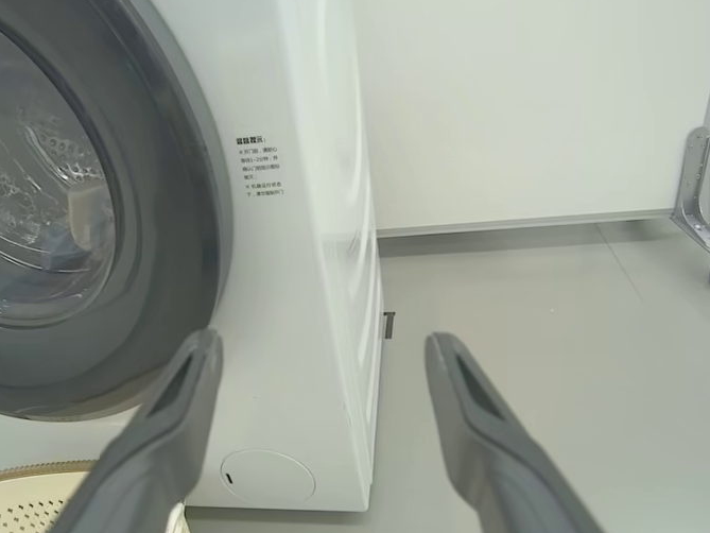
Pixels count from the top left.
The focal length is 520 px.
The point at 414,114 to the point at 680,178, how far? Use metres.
~0.477 m
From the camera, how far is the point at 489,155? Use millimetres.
~930 mm
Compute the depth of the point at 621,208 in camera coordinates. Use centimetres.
~98.2 cm
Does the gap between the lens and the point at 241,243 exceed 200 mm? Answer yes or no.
Yes
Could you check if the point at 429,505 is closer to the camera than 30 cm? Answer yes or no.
No
